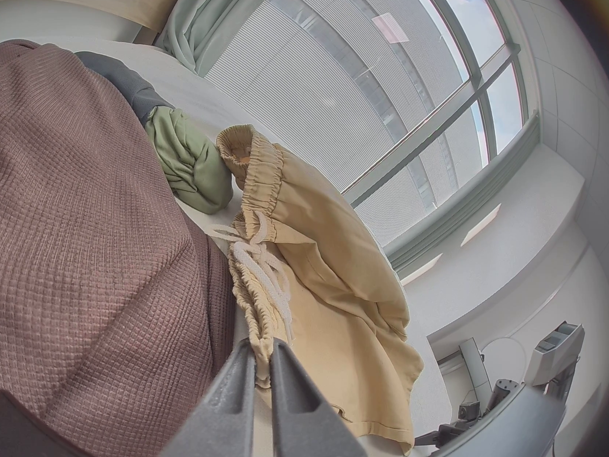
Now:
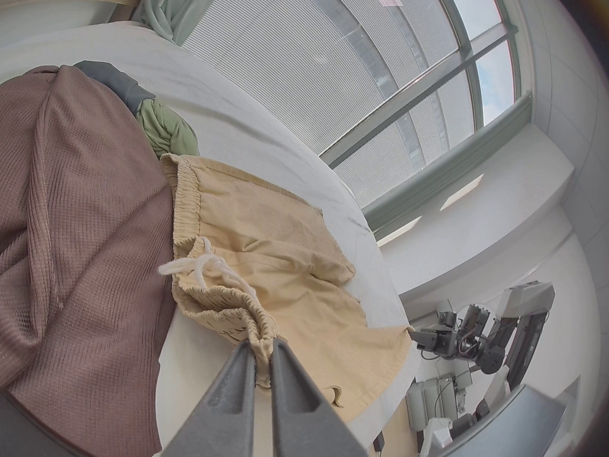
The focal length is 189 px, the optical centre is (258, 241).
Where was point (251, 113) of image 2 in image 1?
hidden
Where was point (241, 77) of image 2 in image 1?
[258, 118]
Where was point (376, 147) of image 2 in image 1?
[392, 186]
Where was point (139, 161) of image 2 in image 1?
[140, 192]
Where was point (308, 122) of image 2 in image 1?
[325, 164]
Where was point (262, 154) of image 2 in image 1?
hidden
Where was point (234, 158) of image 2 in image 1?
hidden
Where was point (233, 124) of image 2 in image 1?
hidden
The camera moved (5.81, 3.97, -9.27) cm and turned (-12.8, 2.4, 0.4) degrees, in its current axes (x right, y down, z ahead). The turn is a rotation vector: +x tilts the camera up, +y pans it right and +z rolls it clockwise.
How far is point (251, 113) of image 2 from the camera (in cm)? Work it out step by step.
In image 1: hidden, so can't triangulate
Estimated depth ≈ 64.2 cm
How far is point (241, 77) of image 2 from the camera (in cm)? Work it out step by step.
In image 1: (258, 118)
Lens distortion: too large to triangulate
Estimated depth ≈ 92.8 cm
